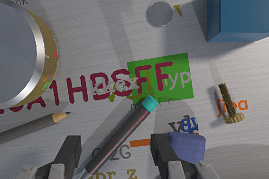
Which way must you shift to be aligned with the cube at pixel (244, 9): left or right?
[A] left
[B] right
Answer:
B
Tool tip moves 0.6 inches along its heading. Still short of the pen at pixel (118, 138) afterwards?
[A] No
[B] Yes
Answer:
B
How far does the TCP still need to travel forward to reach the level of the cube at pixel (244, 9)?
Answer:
1.0 centimetres
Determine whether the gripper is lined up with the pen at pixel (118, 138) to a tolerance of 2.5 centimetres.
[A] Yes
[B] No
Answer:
A
